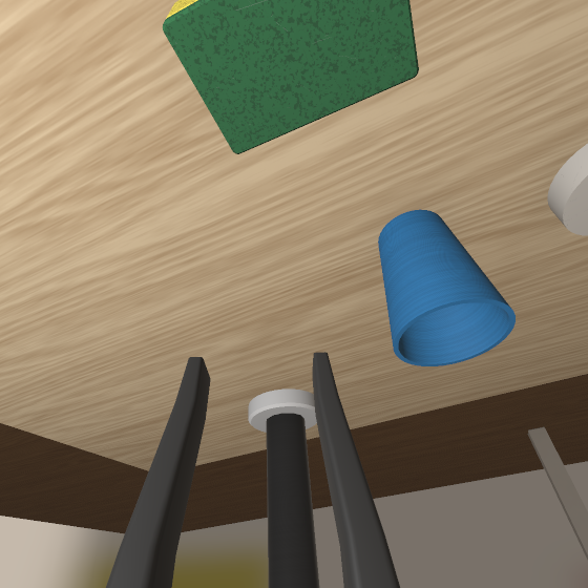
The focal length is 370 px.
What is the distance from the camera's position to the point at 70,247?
25.2 cm

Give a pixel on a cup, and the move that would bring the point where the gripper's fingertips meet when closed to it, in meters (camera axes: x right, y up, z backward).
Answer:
(433, 285), offset (0.086, 0.031, -0.066)

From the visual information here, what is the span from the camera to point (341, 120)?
0.199 metres

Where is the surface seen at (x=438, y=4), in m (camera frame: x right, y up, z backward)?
(0.064, 0.127, -0.164)

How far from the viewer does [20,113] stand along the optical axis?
0.186 meters

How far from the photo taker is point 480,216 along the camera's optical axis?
25.7cm

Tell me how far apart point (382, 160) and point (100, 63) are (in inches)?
5.98

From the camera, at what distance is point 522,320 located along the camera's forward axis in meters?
0.359

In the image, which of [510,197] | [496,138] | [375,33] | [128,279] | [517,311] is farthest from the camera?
[517,311]

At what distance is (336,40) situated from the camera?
5.69 inches

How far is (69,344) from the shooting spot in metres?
0.338

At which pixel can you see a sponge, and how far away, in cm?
(289,59), 14.8 cm

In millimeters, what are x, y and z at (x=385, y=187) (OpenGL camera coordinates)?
(58, 67, -233)

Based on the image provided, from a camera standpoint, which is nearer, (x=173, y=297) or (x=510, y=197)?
(x=510, y=197)

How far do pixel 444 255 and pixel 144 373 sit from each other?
12.38 inches

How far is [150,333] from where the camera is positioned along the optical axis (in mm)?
333

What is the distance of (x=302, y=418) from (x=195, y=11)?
15.95 inches

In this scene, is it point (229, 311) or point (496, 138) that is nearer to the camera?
point (496, 138)

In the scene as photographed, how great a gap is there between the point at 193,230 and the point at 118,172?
0.184 feet
